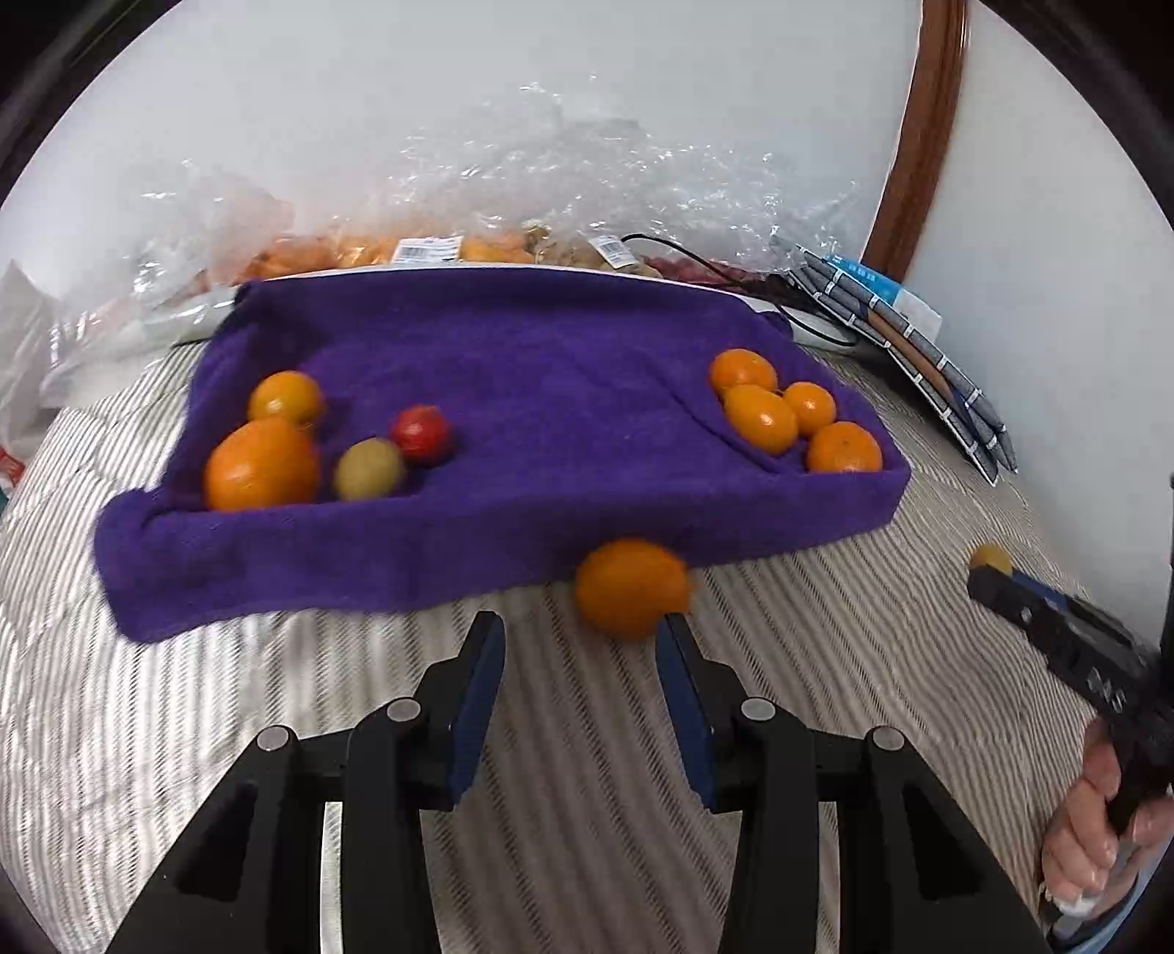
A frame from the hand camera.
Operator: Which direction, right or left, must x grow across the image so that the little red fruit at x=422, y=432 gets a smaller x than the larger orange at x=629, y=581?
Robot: right
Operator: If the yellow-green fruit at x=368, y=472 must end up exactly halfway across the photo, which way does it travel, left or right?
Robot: right
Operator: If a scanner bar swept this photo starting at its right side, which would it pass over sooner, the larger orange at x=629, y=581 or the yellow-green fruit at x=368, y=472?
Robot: the larger orange
